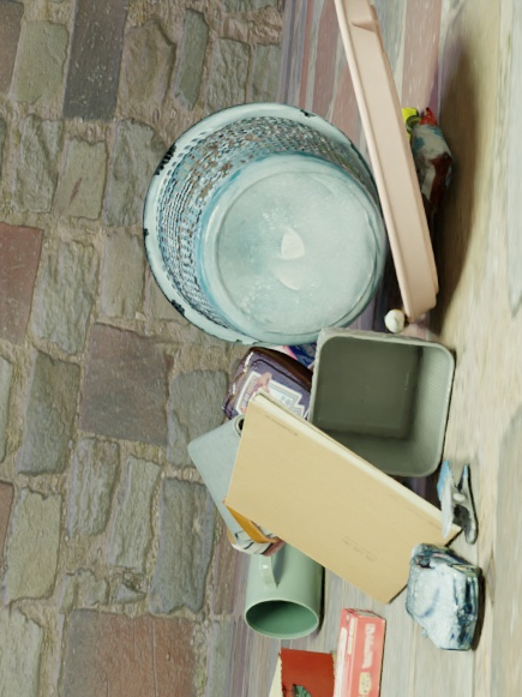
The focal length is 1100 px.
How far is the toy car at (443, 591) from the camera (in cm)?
64.1
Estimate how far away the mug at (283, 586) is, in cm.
120.5
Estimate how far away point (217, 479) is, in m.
0.891
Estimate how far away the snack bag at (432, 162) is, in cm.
79.5
